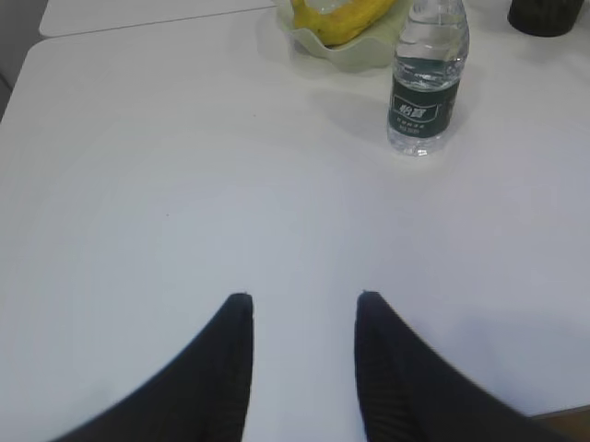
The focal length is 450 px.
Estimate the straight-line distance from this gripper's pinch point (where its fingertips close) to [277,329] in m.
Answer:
0.241

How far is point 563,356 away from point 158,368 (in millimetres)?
294

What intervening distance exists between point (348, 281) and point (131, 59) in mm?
423

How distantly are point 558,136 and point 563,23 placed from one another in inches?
7.40

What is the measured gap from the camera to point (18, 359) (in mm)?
353

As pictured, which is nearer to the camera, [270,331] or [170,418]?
[170,418]

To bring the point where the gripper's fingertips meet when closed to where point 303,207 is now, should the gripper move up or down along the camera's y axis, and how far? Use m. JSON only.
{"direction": "up", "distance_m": 0.034}

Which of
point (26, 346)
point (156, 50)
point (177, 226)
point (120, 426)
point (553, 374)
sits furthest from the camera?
point (156, 50)

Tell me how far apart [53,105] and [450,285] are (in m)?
0.486

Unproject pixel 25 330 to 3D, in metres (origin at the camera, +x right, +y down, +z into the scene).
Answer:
(-0.217, 0.100, 0.367)

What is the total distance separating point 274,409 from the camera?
31.8cm

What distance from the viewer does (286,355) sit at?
339mm

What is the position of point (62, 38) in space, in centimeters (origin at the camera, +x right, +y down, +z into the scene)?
(-32.5, -23.4, 63.7)

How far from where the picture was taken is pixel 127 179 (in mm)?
461

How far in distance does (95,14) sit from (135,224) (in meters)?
0.414

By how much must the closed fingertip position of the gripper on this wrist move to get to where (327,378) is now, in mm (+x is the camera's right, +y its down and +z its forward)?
(20, 89, 207)

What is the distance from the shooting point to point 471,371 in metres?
0.324

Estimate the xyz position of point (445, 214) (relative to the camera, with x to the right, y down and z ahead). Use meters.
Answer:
(0.134, 0.007, 0.407)

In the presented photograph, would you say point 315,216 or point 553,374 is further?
point 315,216

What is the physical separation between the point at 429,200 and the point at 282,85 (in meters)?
0.232

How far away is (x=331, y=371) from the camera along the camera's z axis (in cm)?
33.0

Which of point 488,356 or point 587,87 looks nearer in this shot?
point 488,356

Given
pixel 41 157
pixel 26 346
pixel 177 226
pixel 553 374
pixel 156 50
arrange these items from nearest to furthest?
pixel 553 374 < pixel 26 346 < pixel 177 226 < pixel 41 157 < pixel 156 50

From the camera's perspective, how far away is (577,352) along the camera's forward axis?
32.6 centimetres

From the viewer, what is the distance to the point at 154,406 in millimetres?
70

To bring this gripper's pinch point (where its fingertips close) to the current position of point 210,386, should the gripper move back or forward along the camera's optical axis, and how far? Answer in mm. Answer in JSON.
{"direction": "back", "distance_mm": 44}

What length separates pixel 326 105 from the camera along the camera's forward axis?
0.512m
